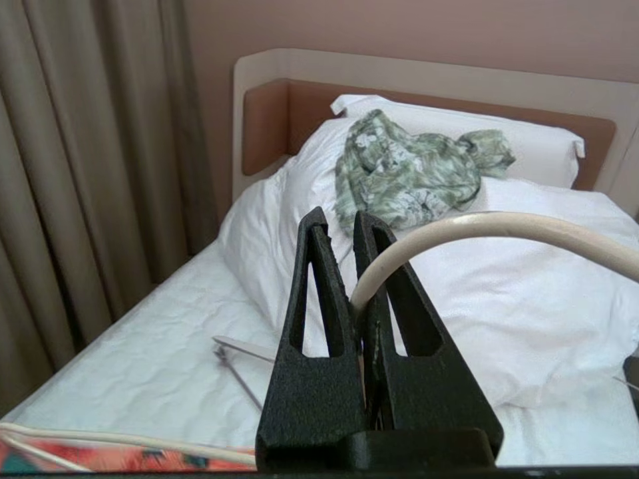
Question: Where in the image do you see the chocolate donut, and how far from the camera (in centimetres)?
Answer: This photo doesn't show any chocolate donut.

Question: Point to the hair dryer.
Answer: This photo doesn't show any hair dryer.

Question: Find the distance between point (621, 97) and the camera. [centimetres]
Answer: About 137.8 centimeters.

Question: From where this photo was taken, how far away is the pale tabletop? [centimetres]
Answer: This image doesn't seem to have a pale tabletop in it.

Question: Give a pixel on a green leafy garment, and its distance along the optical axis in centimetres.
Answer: (411, 173), 93.1 centimeters

